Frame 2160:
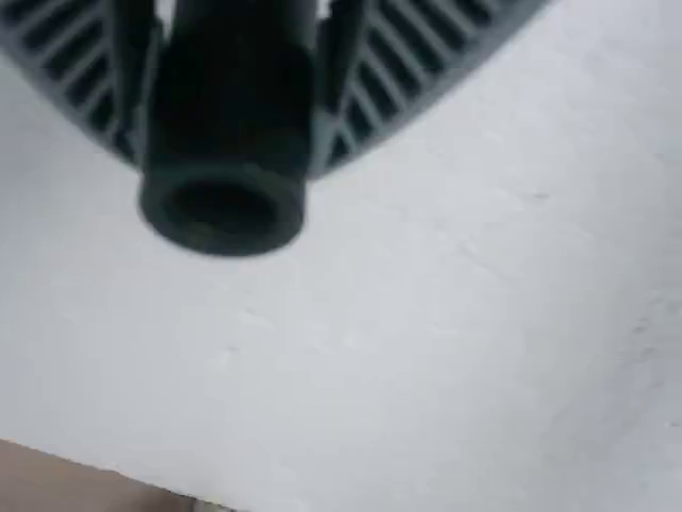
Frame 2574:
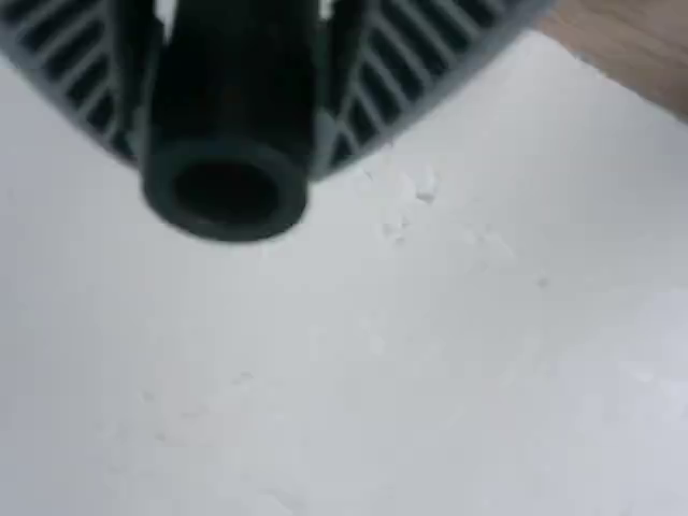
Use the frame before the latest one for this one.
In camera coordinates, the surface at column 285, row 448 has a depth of two hundred twenty-eight millimetres.
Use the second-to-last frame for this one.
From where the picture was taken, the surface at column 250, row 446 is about two hundred thirty-one millimetres away.
